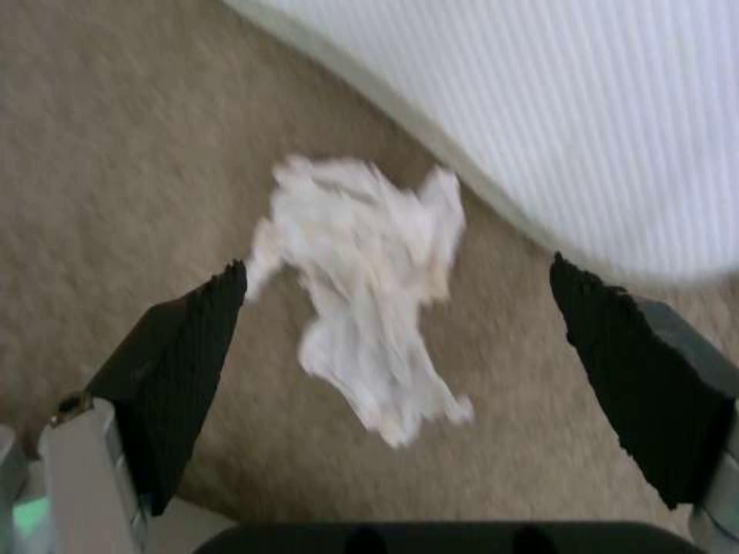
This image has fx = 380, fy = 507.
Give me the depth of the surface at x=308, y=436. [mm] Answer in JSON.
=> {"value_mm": 190}
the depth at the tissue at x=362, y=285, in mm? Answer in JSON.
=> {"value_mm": 171}
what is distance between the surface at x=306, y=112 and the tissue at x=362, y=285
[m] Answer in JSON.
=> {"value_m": 0.062}
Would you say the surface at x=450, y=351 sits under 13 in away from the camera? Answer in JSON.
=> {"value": true}
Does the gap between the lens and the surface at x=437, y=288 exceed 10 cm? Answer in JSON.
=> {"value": true}
